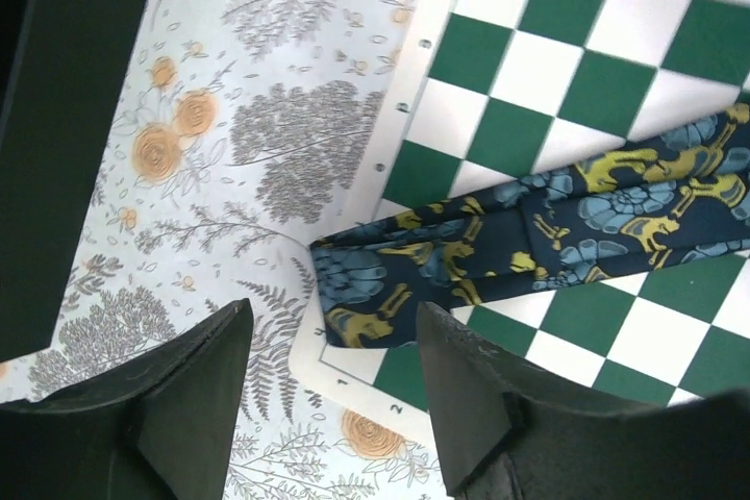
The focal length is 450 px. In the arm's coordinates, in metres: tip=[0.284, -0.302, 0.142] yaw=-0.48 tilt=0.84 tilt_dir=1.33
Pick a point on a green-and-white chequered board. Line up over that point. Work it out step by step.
Green-and-white chequered board: at (563, 77)
Going straight down, the gripper lands at: (370, 283)
Offset right in the picture ≈ 0.095 m
Offset up in the picture ≈ 0.109 m
Picture right, in the arm's axes = (cos(yaw), sin(yaw)) = (cos(-0.48), sin(-0.48)) = (0.887, -0.462)
Picture up, in the arm's axes = (-sin(yaw), cos(yaw)) = (0.462, 0.887)
Move = offset right × picture right + offset up × picture up = 0.095 × (0.887, -0.462) + 0.109 × (0.462, 0.887) = (0.135, 0.053) m
Target = tip + move = (0.284, -0.302) + (0.135, 0.053) = (0.419, -0.249) m
Length of the move = √(0.135² + 0.053²) = 0.145 m
Lined up already (within 0.02 m)? 0.145 ≥ 0.02, so no
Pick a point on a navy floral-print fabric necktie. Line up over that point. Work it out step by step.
Navy floral-print fabric necktie: at (664, 203)
Going straight down, the gripper lands at: (370, 283)
Offset right in the picture ≈ 0.140 m
Offset up in the picture ≈ 0.041 m
Picture right, in the arm's axes = (cos(yaw), sin(yaw)) = (cos(-0.48), sin(-0.48)) = (0.887, -0.462)
Picture up, in the arm's axes = (-sin(yaw), cos(yaw)) = (0.462, 0.887)
Move = offset right × picture right + offset up × picture up = 0.140 × (0.887, -0.462) + 0.041 × (0.462, 0.887) = (0.143, -0.028) m
Target = tip + move = (0.284, -0.302) + (0.143, -0.028) = (0.427, -0.330) m
Length of the move = √(0.143² + (-0.028)²) = 0.146 m
Lined up already (within 0.02 m)? 0.146 ≥ 0.02, so no
